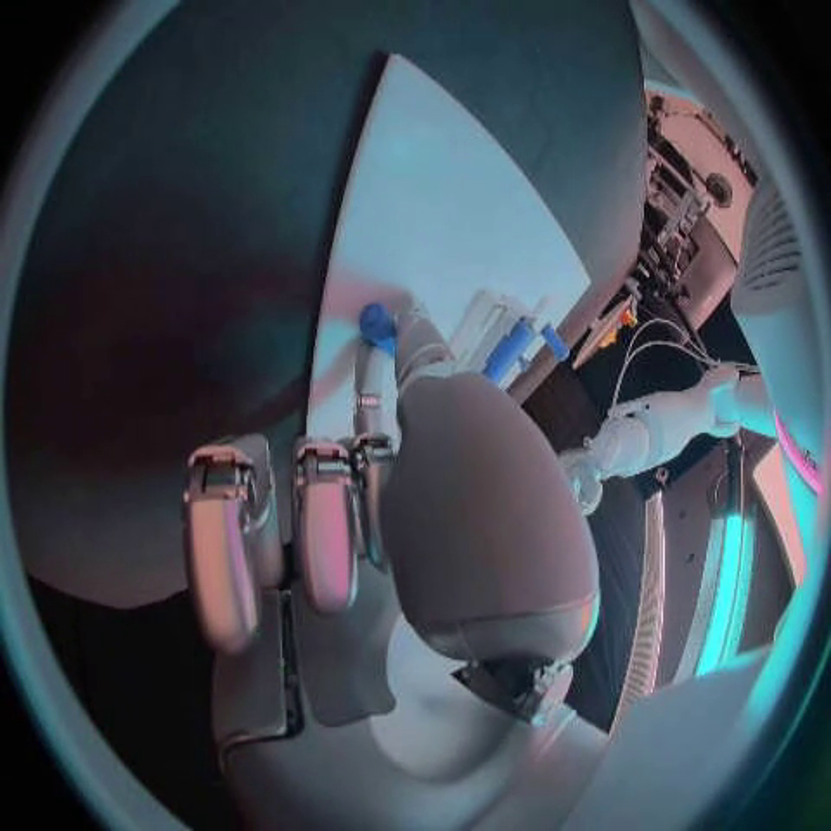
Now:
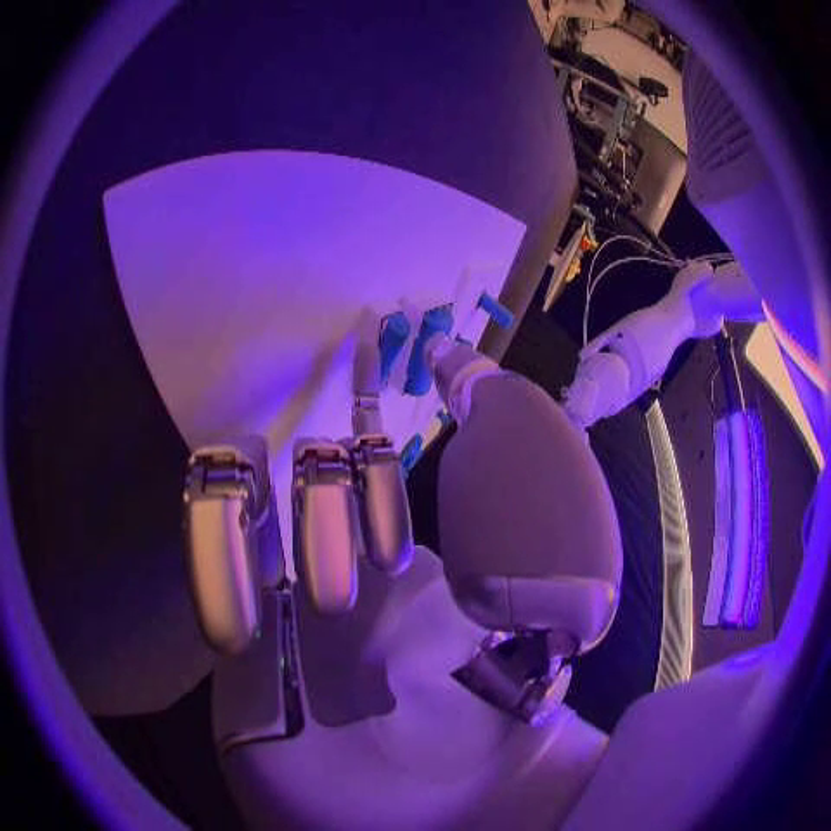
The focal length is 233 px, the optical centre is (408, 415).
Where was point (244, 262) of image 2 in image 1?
[445, 200]
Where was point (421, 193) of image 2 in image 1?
[545, 223]
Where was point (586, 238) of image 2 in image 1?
[628, 312]
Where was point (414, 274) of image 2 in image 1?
[518, 283]
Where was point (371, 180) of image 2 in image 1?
[527, 198]
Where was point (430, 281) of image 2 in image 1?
[523, 294]
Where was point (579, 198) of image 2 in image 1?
[634, 271]
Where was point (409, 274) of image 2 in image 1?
[515, 281]
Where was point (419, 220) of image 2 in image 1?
[537, 243]
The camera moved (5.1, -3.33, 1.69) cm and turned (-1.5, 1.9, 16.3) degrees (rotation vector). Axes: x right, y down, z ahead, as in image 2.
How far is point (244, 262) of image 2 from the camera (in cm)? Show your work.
Same point in image 1: (445, 200)
Lens distortion: too large to triangulate
Depth ≈ 6.5 cm
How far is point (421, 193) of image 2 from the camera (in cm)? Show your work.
Same point in image 1: (545, 223)
Lens distortion: too large to triangulate
Depth ≈ 11.0 cm
